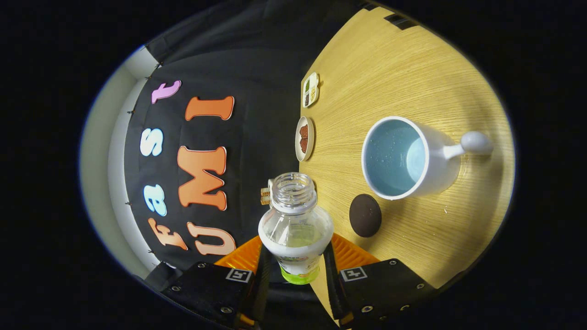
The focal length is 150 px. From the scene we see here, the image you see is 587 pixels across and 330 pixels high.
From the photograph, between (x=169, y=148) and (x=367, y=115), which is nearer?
(x=367, y=115)

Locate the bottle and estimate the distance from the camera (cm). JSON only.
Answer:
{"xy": [296, 224], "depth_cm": 10.0}

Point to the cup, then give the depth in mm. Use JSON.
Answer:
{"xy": [403, 158], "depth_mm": 179}

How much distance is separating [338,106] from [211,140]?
648 millimetres

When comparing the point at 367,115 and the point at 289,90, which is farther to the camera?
the point at 289,90

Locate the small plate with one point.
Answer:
(304,138)

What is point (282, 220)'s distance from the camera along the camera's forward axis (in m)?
0.10

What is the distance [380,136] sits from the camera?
160 millimetres

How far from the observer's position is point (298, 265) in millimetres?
110

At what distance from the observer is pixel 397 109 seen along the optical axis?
0.714ft

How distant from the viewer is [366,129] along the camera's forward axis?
0.31 m

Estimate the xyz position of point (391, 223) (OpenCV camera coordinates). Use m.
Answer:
(0.180, 0.115, 0.229)

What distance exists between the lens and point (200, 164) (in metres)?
0.68

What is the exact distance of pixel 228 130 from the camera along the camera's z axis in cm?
71.2

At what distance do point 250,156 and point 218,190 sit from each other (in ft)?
0.87

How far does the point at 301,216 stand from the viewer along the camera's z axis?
9.9 centimetres

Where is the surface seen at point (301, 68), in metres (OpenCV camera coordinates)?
(0.033, -0.791, 0.791)

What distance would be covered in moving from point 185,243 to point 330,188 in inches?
38.26

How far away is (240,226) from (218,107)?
0.78 metres

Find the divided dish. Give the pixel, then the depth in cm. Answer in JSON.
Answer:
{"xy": [311, 90], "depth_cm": 56.8}

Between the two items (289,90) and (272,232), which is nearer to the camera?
(272,232)
